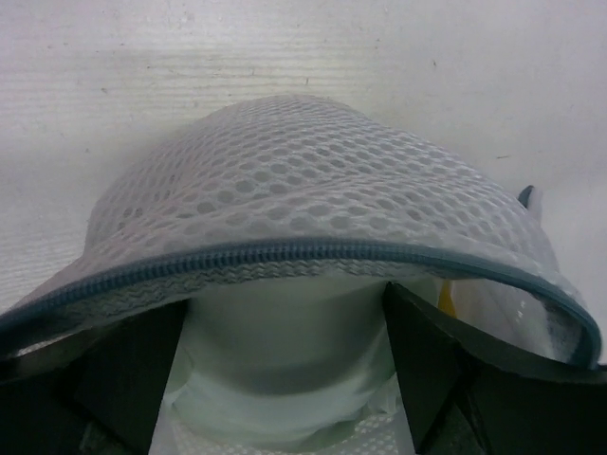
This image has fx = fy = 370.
How far away does the spot at column 512, row 101 sit from the point where this was shot (inches)? Answer in JSON. -> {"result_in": 9.4}
Need to know how much deeper the spot at column 227, row 81 is than the spot at column 308, row 316. Give it in inches. Answer in JSON. -> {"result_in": 1.3}
what is the distance from camera to the spot at column 285, row 334 minus the distance to the spot at column 99, row 269
Give it in inches. Answer in JSON. -> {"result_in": 3.1}
Next: the spot at column 214, row 258 or the spot at column 354, row 74, which is closer to the camera? Answer in JSON. -> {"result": "spot at column 214, row 258"}
